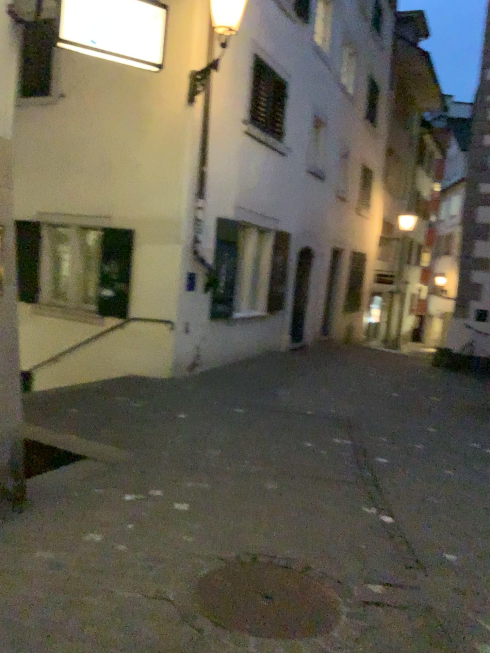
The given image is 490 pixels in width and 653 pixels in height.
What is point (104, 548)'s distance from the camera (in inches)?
115

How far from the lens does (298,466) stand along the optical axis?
4.82 m

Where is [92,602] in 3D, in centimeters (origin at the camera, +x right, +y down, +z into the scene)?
(-66, 123, 238)

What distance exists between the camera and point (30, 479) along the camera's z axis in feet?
13.2

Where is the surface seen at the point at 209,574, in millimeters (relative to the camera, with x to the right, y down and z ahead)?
(-177, 1297, 2777)

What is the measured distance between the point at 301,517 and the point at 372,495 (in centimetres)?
85

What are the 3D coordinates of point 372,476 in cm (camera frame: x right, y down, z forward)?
(111, 136, 470)

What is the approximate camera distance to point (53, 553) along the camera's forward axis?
2.81m

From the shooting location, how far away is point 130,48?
374 cm

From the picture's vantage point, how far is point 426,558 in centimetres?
327

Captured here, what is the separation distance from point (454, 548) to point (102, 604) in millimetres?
2212

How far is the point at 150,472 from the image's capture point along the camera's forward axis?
436 cm

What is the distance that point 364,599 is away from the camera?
273 centimetres

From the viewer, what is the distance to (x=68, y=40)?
3572 mm

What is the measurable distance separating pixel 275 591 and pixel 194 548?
1.88ft
